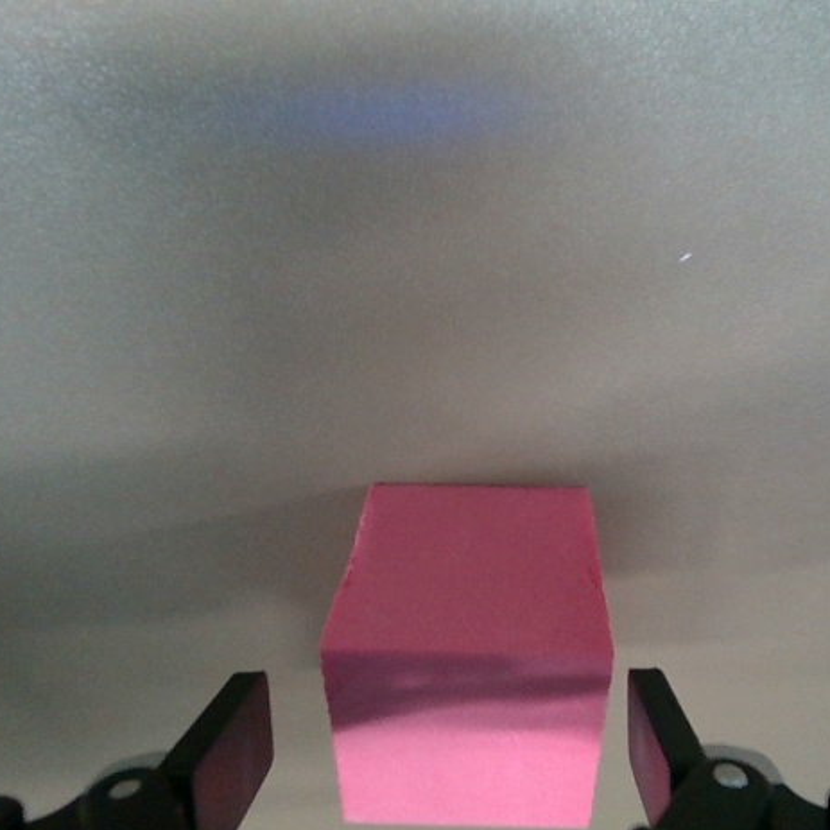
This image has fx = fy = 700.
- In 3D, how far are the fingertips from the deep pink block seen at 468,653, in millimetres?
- Roughly 32 mm.
